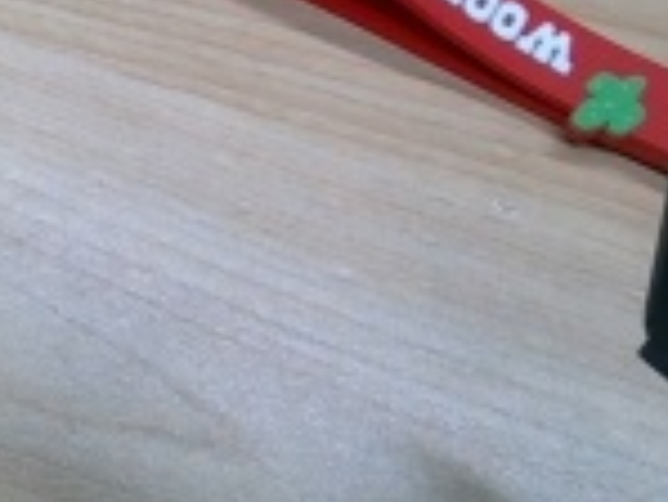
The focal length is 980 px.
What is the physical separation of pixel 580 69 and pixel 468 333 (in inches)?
1.92

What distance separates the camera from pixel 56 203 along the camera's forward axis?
0.13 meters

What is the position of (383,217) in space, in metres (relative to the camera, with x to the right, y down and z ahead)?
(0.007, -0.005, 0.142)

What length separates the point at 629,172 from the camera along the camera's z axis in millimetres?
154

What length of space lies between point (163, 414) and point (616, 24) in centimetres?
10.3

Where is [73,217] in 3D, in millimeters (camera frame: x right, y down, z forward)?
(-36, -5, 133)

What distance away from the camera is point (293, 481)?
0.395 ft

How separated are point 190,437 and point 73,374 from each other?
0.02 metres

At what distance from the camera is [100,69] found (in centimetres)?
14.7

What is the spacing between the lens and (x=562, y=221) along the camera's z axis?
147 mm

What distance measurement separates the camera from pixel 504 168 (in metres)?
0.15

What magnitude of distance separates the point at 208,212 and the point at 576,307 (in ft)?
0.17

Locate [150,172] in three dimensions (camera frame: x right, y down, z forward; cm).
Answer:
(-2.7, -1.1, 13.9)

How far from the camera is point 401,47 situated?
0.16 metres

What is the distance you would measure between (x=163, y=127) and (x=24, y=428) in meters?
0.05

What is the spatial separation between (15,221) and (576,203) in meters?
0.08

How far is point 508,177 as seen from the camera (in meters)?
0.15

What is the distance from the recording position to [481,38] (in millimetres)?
153
